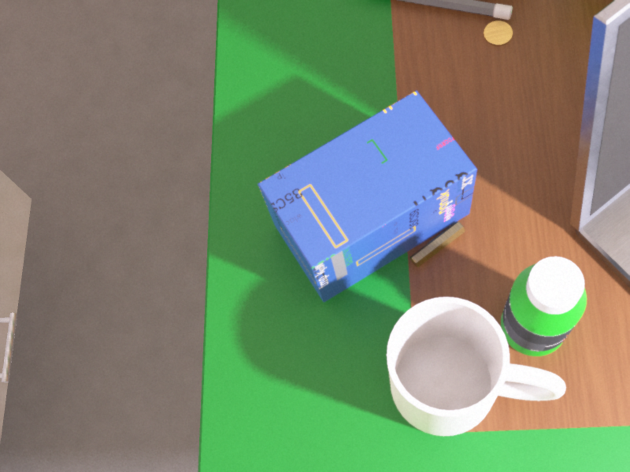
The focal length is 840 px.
Which is farther away in this picture, the bottle at <543, 306> or the mug at <457, 367>?

the mug

How far is the box at <370, 194> to the mug at <457, 367> (inches)?

~5.1 in

Say the depth of the surface at <462, 426>. Answer in inches.

~20.0 in

How far are the surface at <372, 230> and the bottle at <543, 306> from each other (inches)?

~4.4 in

